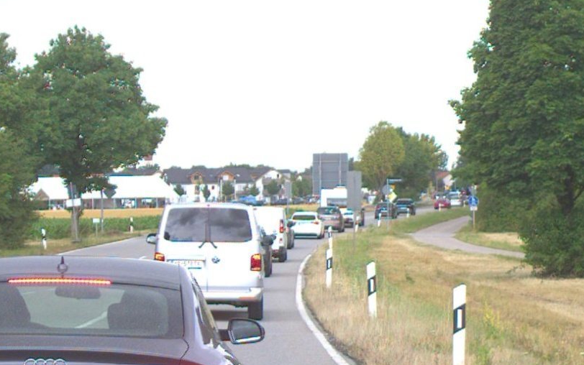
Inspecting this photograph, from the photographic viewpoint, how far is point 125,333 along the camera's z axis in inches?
419

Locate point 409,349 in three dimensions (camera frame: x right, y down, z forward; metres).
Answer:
(1.41, 2.00, 29.61)

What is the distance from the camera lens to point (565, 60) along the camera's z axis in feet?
237

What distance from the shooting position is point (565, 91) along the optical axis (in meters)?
72.1

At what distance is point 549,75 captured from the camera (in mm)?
73106

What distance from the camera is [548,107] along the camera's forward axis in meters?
72.5

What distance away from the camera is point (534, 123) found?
7261cm

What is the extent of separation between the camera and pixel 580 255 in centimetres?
7362

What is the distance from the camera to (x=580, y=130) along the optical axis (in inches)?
2847

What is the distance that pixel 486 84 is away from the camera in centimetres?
7577
